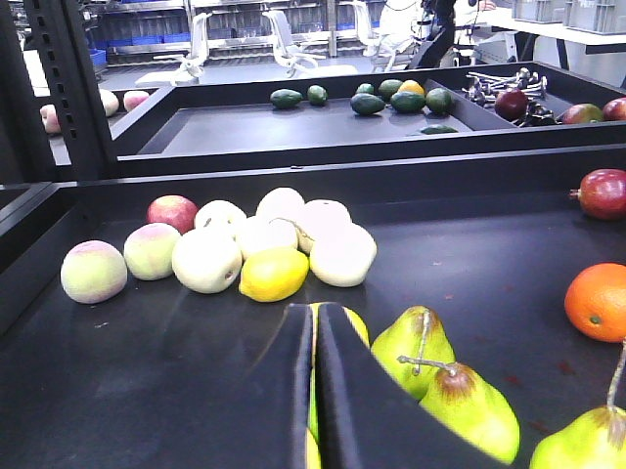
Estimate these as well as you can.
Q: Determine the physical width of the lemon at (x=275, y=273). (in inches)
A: 3.2
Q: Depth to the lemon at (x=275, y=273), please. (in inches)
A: 22.7
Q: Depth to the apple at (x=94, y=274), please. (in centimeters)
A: 60.3
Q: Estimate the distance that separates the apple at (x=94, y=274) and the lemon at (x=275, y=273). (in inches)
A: 8.9
